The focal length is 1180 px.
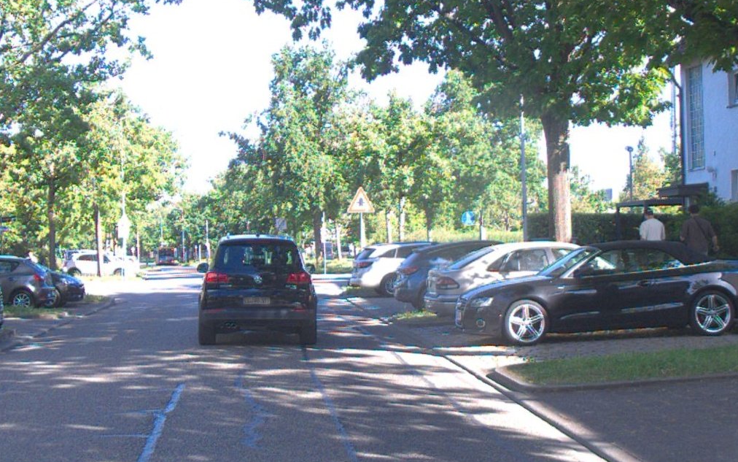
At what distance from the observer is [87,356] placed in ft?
56.5

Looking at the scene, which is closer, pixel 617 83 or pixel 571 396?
pixel 571 396

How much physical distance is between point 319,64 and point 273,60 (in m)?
2.74

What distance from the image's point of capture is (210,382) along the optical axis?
43.1 ft

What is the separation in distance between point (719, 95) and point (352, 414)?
1101 inches

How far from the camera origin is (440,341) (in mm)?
18580

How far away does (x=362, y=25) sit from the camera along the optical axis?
2854 centimetres

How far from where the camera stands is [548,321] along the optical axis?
17.2 meters

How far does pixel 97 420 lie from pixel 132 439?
4.38ft

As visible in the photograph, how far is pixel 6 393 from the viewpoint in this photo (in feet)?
42.9

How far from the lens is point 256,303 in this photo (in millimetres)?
17176

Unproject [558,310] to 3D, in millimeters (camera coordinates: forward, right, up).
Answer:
(17185, 2729, -1093)

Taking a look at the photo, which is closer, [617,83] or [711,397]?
[711,397]

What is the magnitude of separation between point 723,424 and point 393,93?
2992 cm

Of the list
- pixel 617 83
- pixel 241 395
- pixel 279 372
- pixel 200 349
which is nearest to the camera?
pixel 241 395

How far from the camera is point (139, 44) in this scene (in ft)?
100.0

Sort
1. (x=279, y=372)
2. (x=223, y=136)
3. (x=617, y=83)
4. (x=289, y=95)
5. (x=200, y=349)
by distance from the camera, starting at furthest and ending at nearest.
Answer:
(x=223, y=136), (x=289, y=95), (x=617, y=83), (x=200, y=349), (x=279, y=372)

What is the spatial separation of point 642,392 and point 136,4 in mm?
22721

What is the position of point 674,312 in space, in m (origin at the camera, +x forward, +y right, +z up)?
(17.65, 4.50, -1.15)

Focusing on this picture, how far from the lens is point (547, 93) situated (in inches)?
940

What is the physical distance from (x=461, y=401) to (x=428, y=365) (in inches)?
145

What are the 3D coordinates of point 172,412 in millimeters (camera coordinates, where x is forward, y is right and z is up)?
(10790, -1816, -1588)

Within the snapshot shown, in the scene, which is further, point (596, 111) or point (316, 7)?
point (316, 7)
